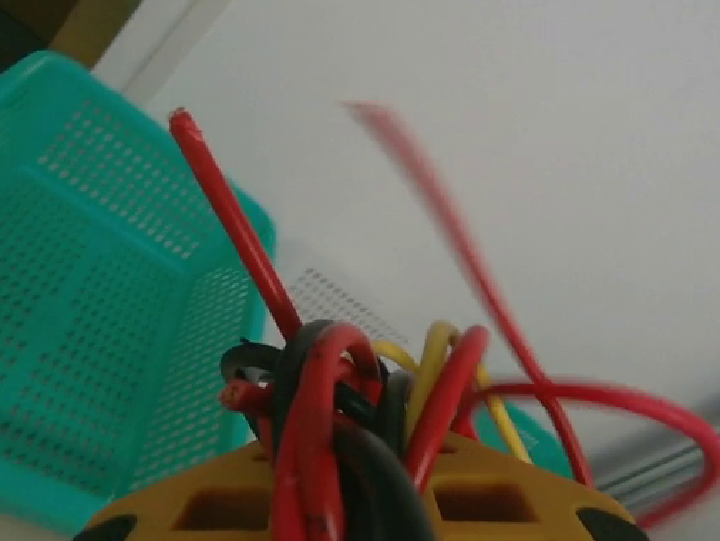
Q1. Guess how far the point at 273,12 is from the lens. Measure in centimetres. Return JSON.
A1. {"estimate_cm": 55}

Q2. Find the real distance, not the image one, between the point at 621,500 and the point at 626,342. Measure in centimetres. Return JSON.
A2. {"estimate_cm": 29}

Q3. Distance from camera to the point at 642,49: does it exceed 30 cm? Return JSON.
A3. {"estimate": true}

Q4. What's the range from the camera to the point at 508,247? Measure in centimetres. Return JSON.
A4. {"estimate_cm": 73}

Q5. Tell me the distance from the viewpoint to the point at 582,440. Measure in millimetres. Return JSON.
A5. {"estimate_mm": 973}

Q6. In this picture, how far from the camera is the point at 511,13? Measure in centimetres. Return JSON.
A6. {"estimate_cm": 55}

